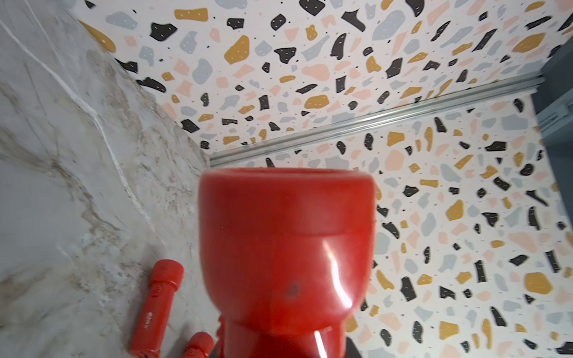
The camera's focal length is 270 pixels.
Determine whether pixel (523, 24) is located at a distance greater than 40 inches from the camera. no
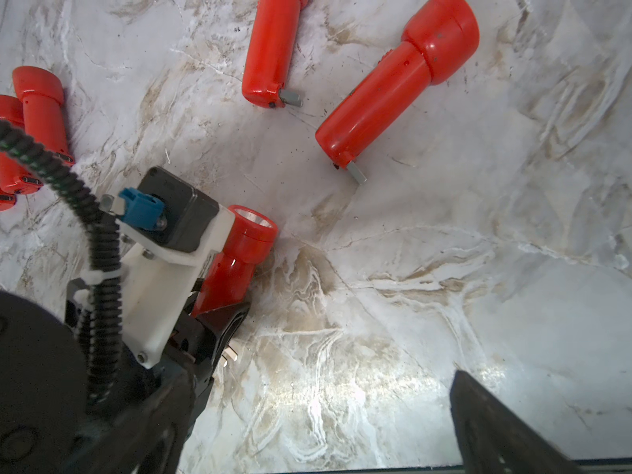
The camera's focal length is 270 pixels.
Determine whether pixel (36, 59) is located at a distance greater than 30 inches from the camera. no
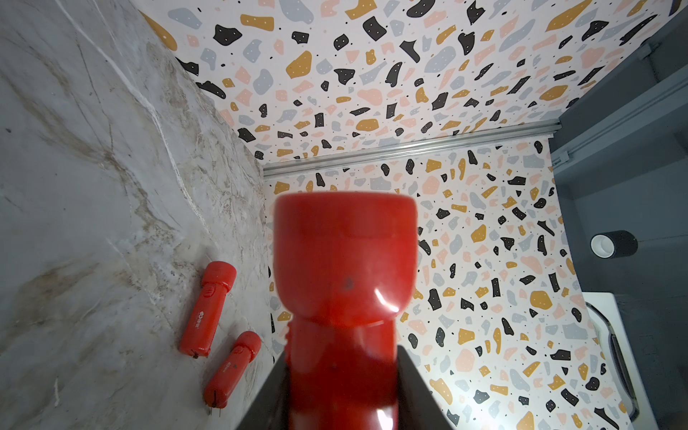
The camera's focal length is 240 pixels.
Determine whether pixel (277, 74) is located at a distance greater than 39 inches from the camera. no
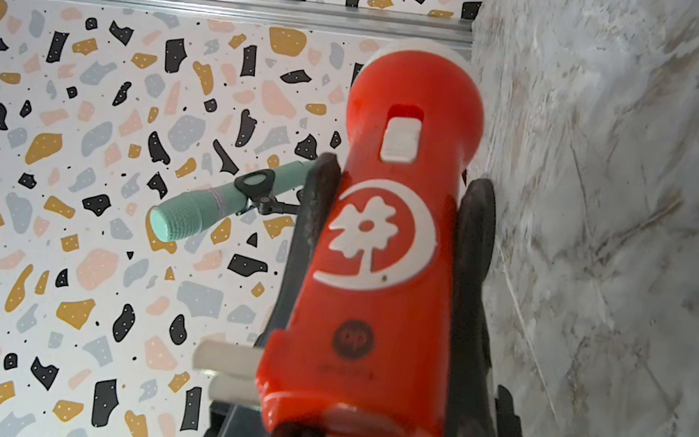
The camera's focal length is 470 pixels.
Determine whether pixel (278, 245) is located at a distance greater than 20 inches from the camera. yes
